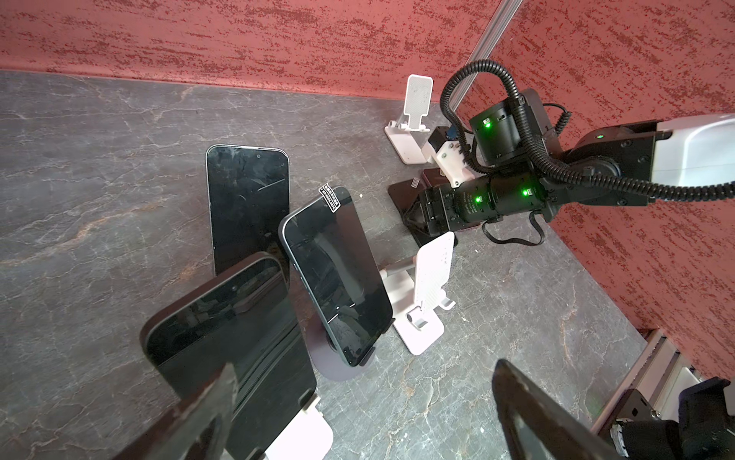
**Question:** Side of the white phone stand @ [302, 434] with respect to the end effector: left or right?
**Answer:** Left.

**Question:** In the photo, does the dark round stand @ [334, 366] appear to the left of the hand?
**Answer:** Yes.

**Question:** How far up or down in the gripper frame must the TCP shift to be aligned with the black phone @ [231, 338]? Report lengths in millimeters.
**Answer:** 31 millimeters down.

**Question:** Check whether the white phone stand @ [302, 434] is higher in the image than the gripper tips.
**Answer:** No.

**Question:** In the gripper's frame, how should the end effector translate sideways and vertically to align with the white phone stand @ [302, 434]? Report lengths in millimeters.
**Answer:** 58 millimeters left / 189 millimeters down.

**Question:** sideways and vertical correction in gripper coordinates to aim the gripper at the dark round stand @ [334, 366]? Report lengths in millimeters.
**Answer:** 32 millimeters left / 173 millimeters down.

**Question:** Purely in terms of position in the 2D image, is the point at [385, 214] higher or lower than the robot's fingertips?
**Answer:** Higher.

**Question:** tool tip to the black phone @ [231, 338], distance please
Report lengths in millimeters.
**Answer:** 92 millimeters.

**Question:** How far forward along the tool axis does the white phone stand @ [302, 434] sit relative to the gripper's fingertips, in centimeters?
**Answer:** 7.9 centimeters.

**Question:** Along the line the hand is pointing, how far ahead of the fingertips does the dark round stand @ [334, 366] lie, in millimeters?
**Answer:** 135 millimeters.

